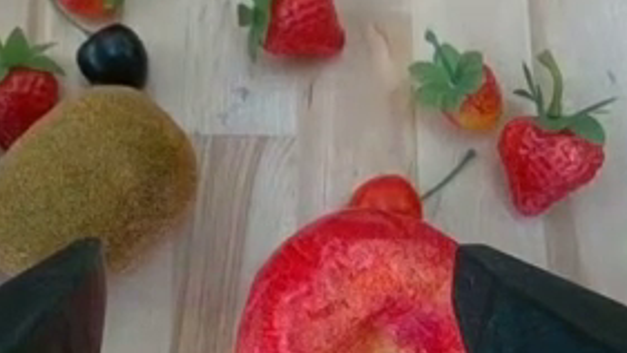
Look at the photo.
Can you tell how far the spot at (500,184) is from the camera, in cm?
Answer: about 26.8 centimeters
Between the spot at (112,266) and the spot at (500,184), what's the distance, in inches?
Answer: about 5.5 inches
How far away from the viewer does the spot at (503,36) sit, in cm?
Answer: about 27.8 centimeters
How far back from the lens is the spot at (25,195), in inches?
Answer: about 8.0 inches
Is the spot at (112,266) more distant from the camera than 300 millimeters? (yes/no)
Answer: no
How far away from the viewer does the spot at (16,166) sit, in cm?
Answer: about 20.6 centimeters
